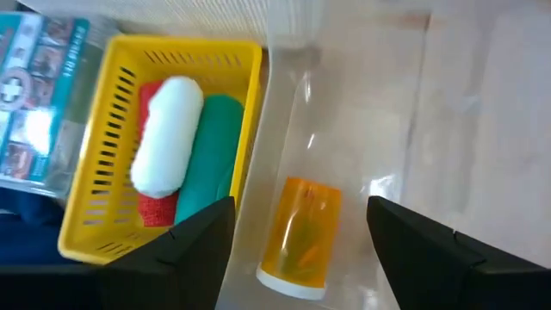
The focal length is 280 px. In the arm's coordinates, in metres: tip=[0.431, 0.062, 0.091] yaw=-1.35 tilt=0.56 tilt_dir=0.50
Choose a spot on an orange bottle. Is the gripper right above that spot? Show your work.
Orange bottle: pixel (303, 232)
Spot straight below the gripper: (313, 207)
Gap right in the picture ≈ -0.007 m
Gap up in the picture ≈ -0.016 m
Picture right, in the arm's axes = (cos(yaw), sin(yaw)) = (cos(-1.35), sin(-1.35)) = (0.219, -0.976)
Picture up, in the arm's axes = (-sin(yaw), cos(yaw)) = (0.976, 0.219)
Move = gap right × picture right + gap up × picture up = -0.007 × (0.219, -0.976) + (-0.016) × (0.976, 0.219) = (-0.017, 0.003) m
Target = tip + move = (0.431, 0.062) + (-0.017, 0.003) = (0.414, 0.065) m
Length of the move = √((-0.017)² + 0.003²) = 0.017 m
Lined up (within 0.02 m)? 0.017 < 0.02, so yes
